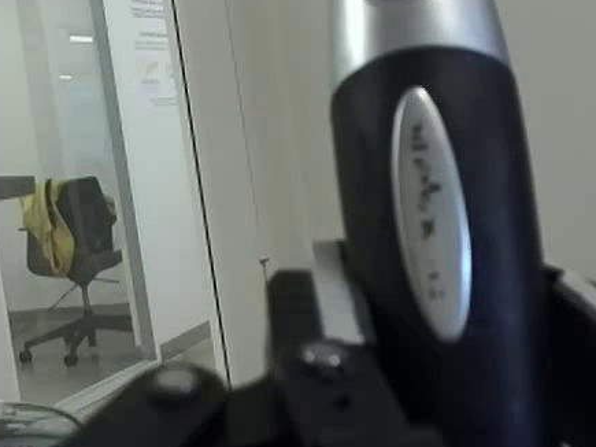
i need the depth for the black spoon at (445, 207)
Roughly 14.4 cm.

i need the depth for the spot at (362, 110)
Roughly 15.1 cm.

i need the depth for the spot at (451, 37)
Roughly 14.6 cm.

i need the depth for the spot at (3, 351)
Roughly 119.7 cm.

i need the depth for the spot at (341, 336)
Roughly 13.7 cm.

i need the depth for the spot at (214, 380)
Roughly 12.1 cm.

